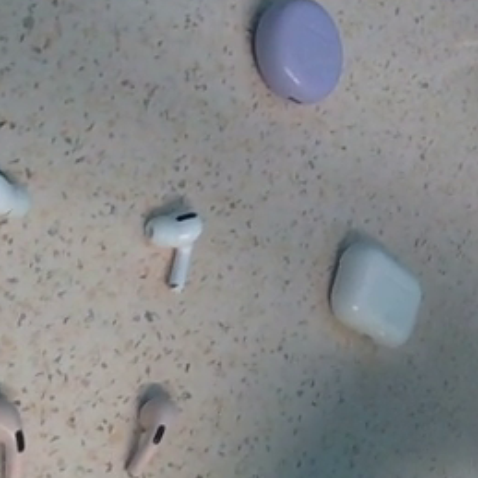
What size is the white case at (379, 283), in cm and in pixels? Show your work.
Actual span ≈ 4.3 cm
Opposite edges: (354, 329), (394, 258)
Span in pixels = √((394 - 354)² + (329 - 258)²) = 81 px
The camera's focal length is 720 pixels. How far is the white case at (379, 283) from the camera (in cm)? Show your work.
Distance from the camera = focal length × actual span / span in pixels = 720 × 4.3 / 81 = 38.2 cm
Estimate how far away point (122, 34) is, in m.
0.284
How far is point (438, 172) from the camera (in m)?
0.443
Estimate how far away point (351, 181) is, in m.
0.384
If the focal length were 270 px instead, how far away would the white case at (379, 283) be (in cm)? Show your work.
Distance from the camera = focal length × actual span / span in pixels = 270 × 4.3 / 81 = 14.3 cm
